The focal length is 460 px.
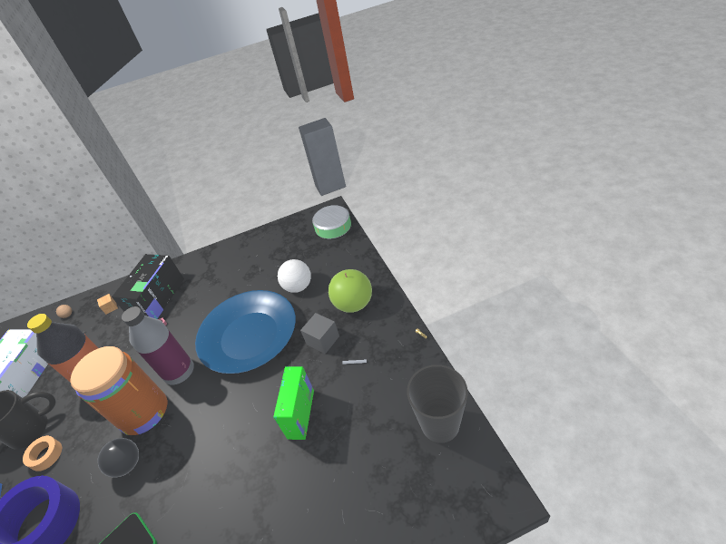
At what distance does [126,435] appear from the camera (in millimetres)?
769

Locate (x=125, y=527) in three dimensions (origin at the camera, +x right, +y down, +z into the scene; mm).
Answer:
(-340, 366, 656)

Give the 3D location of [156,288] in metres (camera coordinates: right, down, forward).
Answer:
(-0.423, 0.034, 0.940)

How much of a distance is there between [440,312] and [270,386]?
1.19 metres

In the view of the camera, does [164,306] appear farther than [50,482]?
Yes

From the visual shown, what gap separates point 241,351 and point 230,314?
0.10 metres

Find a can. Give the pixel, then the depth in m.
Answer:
(331, 221), 1.022 m

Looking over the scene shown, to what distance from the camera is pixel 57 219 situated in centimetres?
160.1

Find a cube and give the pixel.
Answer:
(107, 304)

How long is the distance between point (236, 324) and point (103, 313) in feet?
1.06

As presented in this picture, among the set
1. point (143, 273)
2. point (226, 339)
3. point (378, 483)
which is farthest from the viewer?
point (143, 273)

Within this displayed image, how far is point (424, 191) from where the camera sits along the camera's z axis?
246.4 cm

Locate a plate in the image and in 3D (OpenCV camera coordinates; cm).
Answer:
(245, 332), at (-22.5, 11.6, 87.9)

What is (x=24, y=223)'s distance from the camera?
1.57 metres

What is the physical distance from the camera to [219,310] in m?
0.91

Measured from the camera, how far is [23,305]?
1.76m

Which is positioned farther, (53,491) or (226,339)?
(226,339)

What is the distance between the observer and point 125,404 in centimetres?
70.7

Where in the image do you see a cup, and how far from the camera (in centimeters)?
(437,401), 69.9 centimeters

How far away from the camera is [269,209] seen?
2.58 meters

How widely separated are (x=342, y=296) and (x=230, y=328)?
0.24m
